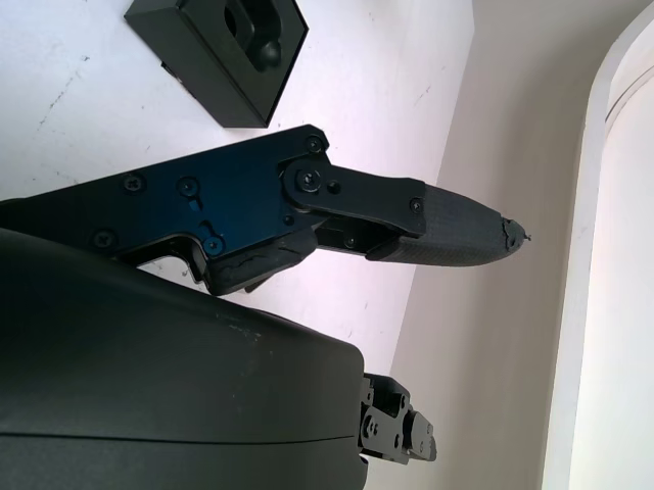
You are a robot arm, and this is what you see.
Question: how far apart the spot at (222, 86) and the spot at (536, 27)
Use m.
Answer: 1.225 m

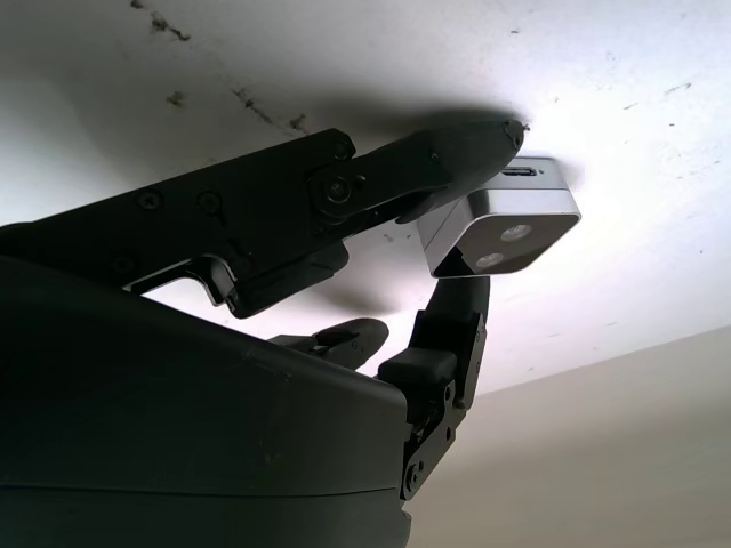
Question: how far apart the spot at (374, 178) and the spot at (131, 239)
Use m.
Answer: 0.047 m

